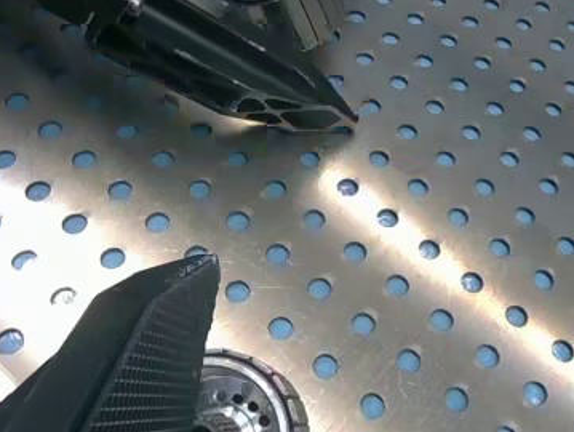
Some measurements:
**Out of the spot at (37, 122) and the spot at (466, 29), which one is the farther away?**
the spot at (466, 29)

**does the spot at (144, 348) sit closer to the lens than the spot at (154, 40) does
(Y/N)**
Y

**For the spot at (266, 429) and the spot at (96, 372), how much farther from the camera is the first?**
around 2.6 in

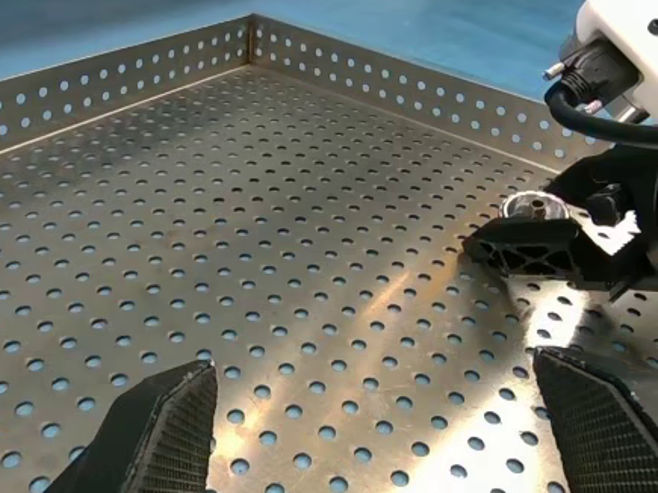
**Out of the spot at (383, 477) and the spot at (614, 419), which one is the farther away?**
the spot at (383, 477)

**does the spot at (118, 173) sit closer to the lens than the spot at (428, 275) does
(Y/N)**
N

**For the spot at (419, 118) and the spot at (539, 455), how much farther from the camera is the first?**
around 9.2 in

